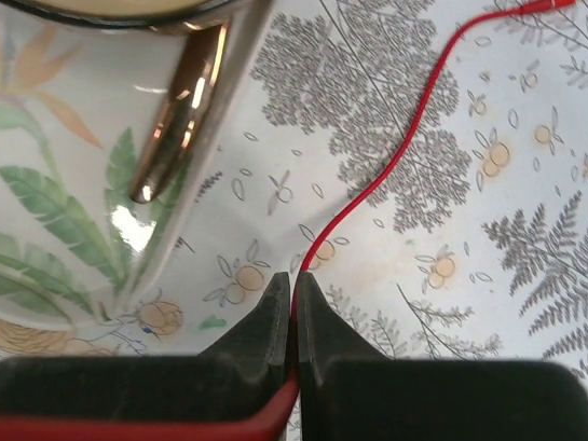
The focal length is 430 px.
So how far away from us is the surface at (103, 259) in this picture? Answer in centimetres. Round it.
That's 18 cm.

Of the two, the surface at (309, 316) and the surface at (214, 115), which is closest to the camera?
The surface at (309, 316), it seems.

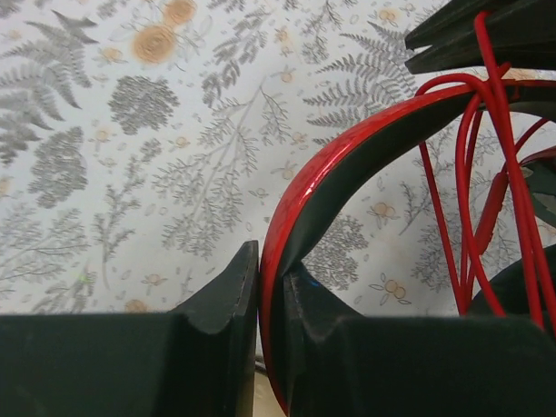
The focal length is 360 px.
So how far away from us is the surface at (215, 106) in this picture? Answer in centimetres. Round it.
That's 31 cm.

Of the two, the surface at (337, 58) and the surface at (429, 59), which is closest to the camera?
The surface at (429, 59), it seems.

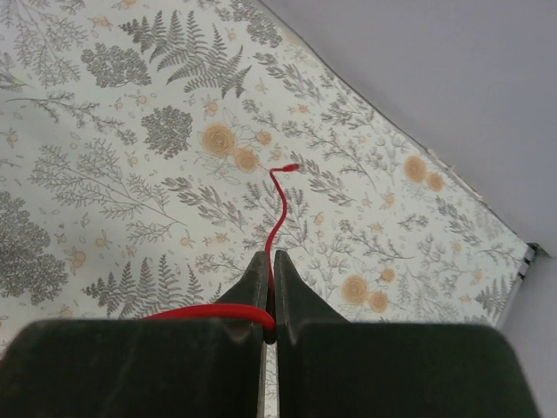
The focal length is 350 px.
So how far away from us is the surface at (386, 269) in this picture? Answer in centimetres. Round it.
That's 49 cm.

Of the two, the surface at (214, 313) and the surface at (52, 203), which is closest to the camera?
The surface at (214, 313), it seems.

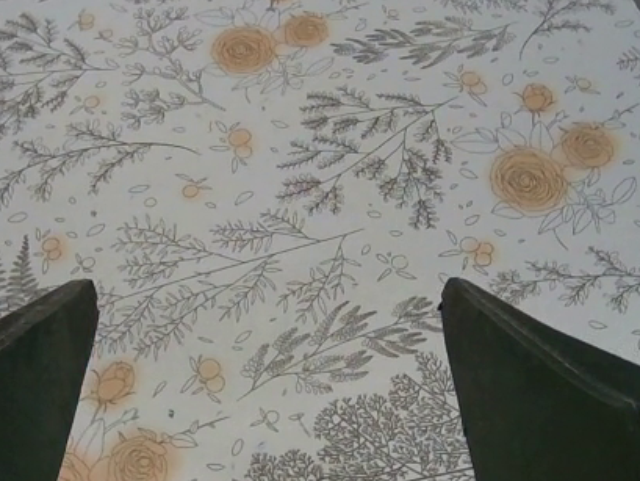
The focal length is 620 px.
So how far away from us is the surface at (393, 2) in this picture? Answer in centimetres. Round it.
That's 39 cm.

Of the two, the surface at (293, 417) and the surface at (542, 456), which is closest to the camera?
The surface at (542, 456), it seems.

